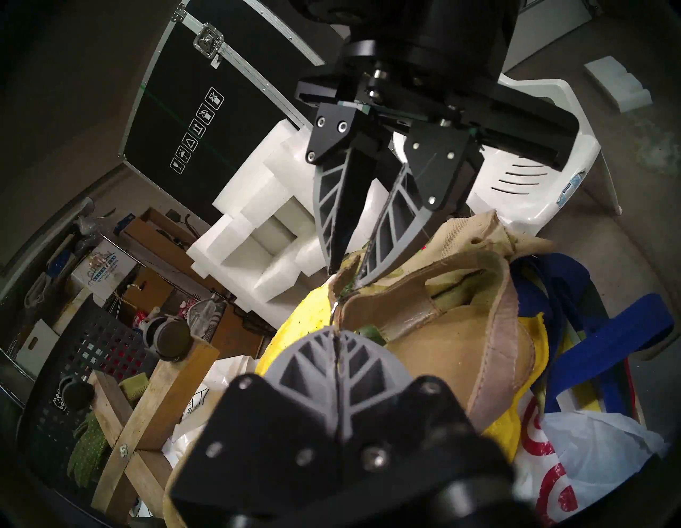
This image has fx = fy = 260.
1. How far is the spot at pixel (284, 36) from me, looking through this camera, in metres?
0.763 m
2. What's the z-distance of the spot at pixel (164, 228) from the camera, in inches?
101.5 in
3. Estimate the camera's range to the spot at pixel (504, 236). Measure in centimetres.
20.7 cm
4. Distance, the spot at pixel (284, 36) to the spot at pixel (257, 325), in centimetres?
172.3 cm
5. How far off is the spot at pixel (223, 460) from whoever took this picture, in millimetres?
51 mm
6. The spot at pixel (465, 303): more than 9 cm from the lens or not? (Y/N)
Y
